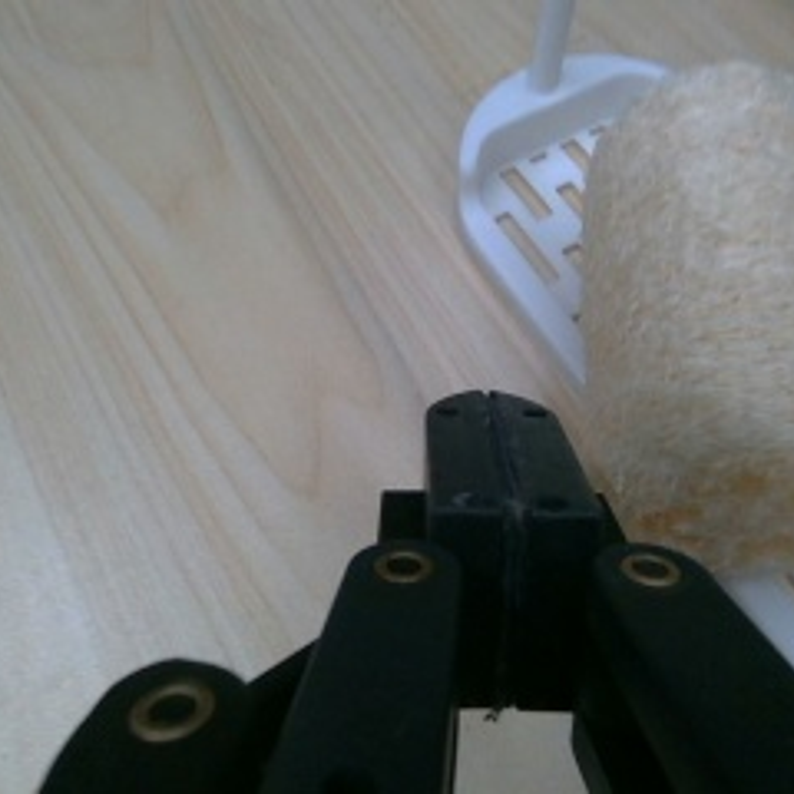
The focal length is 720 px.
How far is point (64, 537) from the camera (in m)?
0.143
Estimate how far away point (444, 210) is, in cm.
17.5
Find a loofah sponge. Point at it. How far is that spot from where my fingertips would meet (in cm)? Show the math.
Where the fingertips would meet: pixel (468, 451), depth ≈ 11.2 cm
Loofah sponge: pixel (752, 408), depth ≈ 9.9 cm
Forward = object depth − fingertip depth = 9.9 − 11.2 = -1.3 cm
Right of the fingertips ≈ 3.8 cm
Down from the fingertips ≈ -0.7 cm
Distance = √(forward² + right² + down²) = √((-1.3)² + 3.8² + (-0.7)²) = 4.1 cm
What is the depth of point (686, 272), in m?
0.110
